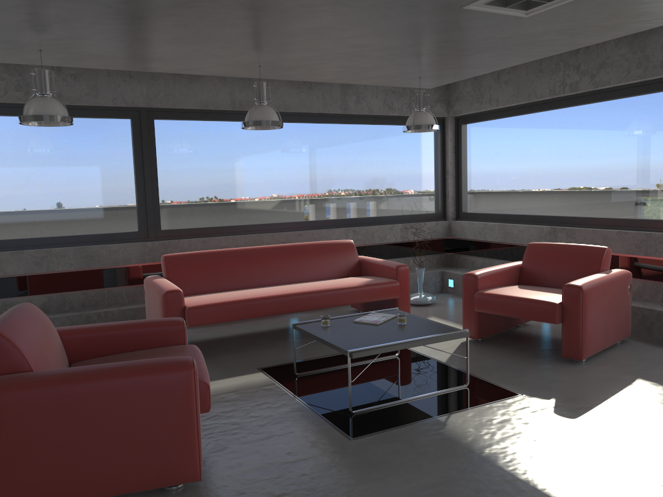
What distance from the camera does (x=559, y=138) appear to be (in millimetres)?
6765

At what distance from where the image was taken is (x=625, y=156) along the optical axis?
19.8ft

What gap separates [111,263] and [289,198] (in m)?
2.29

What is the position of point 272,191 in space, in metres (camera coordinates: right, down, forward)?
(-0.74, -0.72, 7.25)

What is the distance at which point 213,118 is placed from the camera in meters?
6.78

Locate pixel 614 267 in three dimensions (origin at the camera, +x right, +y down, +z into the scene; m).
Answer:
(2.97, 0.20, 6.04)

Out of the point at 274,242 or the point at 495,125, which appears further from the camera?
the point at 495,125

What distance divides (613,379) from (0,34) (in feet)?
16.7

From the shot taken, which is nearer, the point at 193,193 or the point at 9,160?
the point at 9,160

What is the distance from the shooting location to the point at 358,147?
776 cm

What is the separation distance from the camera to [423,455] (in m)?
3.23

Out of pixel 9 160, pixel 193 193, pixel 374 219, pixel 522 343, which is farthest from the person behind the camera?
pixel 374 219

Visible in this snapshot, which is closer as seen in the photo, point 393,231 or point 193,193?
point 193,193

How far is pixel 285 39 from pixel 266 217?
3150mm

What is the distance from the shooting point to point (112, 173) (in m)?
6.37

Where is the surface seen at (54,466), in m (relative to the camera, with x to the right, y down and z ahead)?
(-1.31, 1.03, 2.70)

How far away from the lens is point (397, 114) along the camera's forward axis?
25.7 feet

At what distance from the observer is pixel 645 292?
5.75m

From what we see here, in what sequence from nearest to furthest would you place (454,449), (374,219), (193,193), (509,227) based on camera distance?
1. (454,449)
2. (193,193)
3. (509,227)
4. (374,219)

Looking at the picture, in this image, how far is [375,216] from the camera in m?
7.97

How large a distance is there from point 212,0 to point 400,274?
3.51m

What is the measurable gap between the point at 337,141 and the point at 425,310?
252cm

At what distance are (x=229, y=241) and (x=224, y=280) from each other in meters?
1.00
